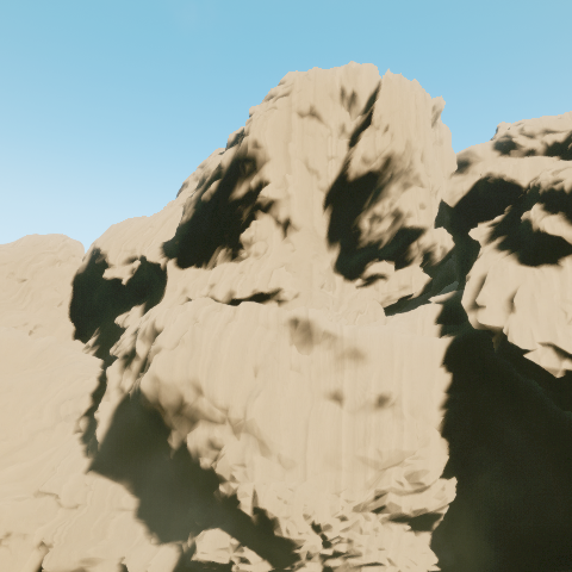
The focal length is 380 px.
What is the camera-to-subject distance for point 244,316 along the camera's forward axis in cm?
2404

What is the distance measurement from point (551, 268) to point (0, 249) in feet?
185

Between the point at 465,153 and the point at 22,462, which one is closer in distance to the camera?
the point at 22,462

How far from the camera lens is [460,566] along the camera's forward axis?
20.8 meters

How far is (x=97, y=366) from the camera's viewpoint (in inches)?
1361

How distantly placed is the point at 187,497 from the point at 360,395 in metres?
12.8

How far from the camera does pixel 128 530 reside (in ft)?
79.5

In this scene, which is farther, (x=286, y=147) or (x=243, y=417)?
(x=286, y=147)

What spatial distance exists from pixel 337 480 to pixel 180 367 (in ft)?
35.3

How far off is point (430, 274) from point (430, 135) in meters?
14.3

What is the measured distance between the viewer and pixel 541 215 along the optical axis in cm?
2788

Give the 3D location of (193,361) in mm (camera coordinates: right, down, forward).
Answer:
(-5392, 4308, 22401)

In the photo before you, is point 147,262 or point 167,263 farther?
point 147,262

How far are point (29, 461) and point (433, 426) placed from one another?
2685 cm

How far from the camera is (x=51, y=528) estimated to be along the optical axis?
23.6m

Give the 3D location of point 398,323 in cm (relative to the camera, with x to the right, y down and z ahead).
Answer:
(732, 234, 2542)

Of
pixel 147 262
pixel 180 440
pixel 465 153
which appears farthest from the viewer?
pixel 465 153

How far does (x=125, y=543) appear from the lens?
2389cm

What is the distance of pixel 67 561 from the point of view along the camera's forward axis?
74.0 feet

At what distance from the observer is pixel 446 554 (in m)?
20.8

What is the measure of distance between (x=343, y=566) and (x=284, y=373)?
9.95m

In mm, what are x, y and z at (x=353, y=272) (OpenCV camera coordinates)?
(6399, -1450, 36693)

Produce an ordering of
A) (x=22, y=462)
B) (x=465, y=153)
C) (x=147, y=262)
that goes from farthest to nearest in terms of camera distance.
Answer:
(x=465, y=153) → (x=147, y=262) → (x=22, y=462)
